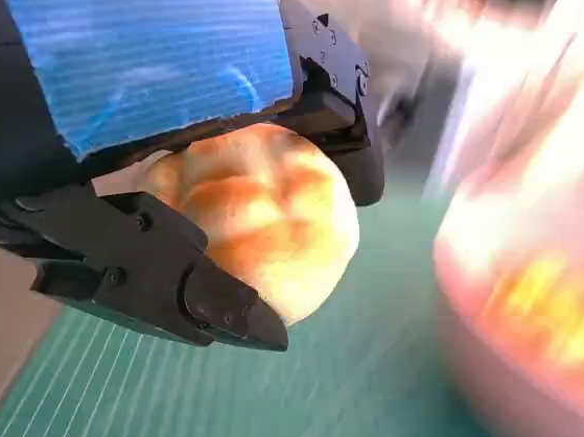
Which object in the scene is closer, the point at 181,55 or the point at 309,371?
the point at 181,55

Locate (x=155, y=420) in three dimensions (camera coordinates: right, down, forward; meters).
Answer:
(-0.077, 0.114, 0.230)

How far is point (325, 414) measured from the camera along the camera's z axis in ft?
0.801

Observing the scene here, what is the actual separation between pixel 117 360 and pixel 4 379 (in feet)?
0.199

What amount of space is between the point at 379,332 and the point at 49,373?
0.219 metres

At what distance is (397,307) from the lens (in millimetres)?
330

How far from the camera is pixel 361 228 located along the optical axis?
0.423 metres

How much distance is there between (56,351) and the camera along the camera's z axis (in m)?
0.259

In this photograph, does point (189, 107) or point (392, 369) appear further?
point (392, 369)

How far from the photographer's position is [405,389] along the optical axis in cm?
26.5

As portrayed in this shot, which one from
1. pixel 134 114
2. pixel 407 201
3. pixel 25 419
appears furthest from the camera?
pixel 407 201

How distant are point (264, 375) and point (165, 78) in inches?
9.28

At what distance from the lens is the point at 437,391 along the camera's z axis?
0.872ft

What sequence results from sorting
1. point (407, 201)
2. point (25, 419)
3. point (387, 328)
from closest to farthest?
point (25, 419), point (387, 328), point (407, 201)

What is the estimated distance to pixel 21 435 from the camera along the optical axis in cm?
21.5

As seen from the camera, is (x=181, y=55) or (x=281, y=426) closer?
(x=181, y=55)

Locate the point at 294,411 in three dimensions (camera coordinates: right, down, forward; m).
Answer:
(0.001, 0.116, 0.244)

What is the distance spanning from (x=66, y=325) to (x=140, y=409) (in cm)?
8.7

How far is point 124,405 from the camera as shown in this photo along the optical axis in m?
0.235

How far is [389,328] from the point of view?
1.018 feet

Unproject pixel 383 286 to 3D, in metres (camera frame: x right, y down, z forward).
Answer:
(0.079, 0.059, 0.351)

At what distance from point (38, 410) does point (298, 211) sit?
212 millimetres
